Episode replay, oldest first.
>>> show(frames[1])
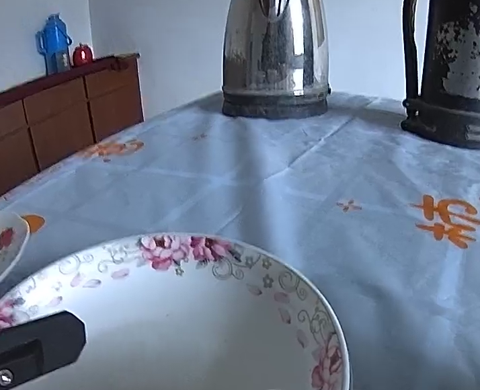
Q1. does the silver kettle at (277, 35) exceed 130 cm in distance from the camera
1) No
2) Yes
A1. 1

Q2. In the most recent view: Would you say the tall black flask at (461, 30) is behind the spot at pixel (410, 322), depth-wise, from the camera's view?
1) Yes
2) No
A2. 1

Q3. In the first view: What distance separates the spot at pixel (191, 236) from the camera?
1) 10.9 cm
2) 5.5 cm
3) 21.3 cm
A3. 3

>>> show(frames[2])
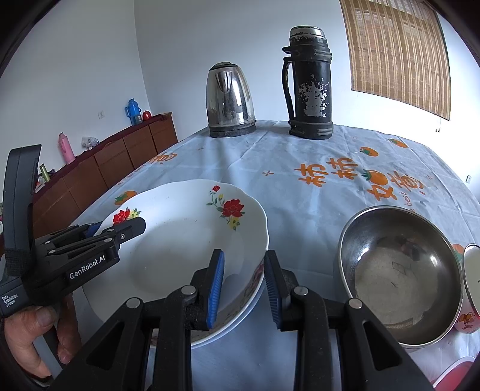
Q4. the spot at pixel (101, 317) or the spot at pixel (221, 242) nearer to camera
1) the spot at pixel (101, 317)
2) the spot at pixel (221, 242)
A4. 1

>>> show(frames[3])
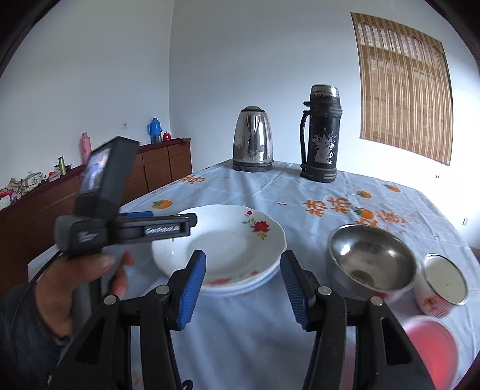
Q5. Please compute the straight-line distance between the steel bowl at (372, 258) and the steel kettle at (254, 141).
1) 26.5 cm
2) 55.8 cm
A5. 2

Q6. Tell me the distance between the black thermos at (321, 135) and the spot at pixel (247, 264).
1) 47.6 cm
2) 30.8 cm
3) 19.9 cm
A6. 1

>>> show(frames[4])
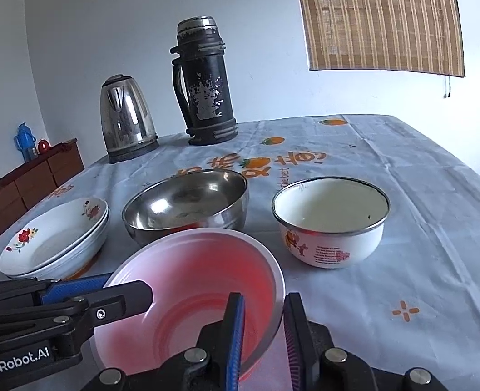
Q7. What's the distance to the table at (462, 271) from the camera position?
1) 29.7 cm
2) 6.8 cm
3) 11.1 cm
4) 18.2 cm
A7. 4

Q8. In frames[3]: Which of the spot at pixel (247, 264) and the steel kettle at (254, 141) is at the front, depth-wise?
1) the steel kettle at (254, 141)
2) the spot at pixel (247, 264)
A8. 2

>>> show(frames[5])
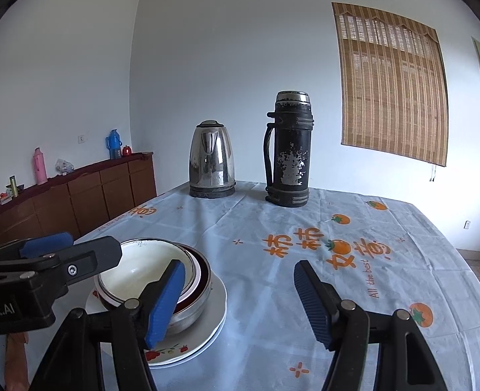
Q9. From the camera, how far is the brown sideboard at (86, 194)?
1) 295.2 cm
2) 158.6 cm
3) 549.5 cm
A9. 2

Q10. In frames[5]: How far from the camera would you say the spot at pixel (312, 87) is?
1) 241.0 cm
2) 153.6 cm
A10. 2

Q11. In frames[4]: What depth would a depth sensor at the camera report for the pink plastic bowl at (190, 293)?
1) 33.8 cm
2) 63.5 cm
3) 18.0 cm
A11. 3

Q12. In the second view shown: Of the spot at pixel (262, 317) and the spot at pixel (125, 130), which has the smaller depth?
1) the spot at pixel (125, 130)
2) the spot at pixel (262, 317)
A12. 2

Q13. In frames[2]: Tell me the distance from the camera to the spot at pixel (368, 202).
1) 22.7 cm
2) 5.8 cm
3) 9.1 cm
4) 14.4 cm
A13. 1

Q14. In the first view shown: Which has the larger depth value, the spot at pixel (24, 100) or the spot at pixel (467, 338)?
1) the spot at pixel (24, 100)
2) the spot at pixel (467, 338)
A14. 1

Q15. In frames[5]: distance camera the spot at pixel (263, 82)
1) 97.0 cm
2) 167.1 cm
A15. 2

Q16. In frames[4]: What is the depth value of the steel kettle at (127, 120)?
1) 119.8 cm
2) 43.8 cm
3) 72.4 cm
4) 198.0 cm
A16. 3

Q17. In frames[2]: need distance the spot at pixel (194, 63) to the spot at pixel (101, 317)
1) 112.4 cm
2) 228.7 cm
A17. 2

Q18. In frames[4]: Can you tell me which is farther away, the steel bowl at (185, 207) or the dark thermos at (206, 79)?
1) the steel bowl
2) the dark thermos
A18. 2

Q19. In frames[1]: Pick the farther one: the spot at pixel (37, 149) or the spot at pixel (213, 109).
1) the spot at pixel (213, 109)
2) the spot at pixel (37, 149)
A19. 2

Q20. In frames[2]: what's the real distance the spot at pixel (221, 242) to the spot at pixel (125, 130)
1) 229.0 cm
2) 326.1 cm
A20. 1

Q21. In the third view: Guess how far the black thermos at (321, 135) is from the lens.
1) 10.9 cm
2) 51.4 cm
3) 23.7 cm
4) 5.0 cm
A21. 2

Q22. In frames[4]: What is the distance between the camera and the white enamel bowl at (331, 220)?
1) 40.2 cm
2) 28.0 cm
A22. 2

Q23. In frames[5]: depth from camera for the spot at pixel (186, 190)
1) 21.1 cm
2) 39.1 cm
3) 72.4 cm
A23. 3

